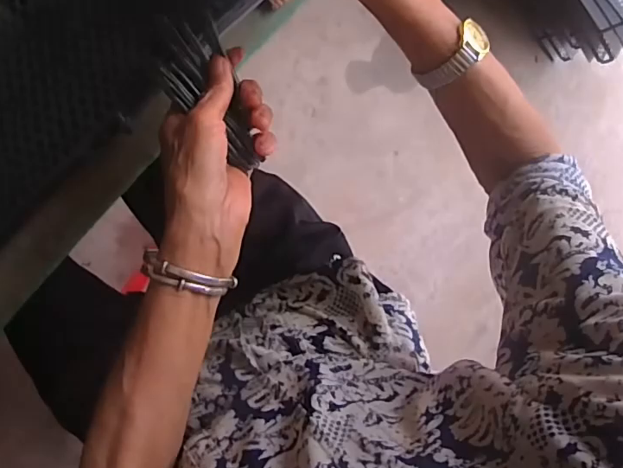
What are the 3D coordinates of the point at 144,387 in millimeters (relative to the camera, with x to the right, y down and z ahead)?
(-106, 104, 329)

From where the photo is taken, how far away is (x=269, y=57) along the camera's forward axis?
1.10 meters

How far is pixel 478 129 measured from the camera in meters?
0.38

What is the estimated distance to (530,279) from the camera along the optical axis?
323 millimetres

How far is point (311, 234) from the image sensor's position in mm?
539

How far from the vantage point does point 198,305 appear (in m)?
0.34

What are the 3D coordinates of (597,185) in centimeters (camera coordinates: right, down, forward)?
(88.3, -11.9, 146.2)

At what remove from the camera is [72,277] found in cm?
59.3

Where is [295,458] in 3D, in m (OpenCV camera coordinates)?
(-0.007, 0.139, 0.309)

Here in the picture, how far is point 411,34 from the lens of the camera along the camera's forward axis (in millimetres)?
340

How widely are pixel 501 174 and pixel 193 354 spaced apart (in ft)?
0.88

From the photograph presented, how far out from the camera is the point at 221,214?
33.0cm

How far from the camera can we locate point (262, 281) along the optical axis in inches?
21.00
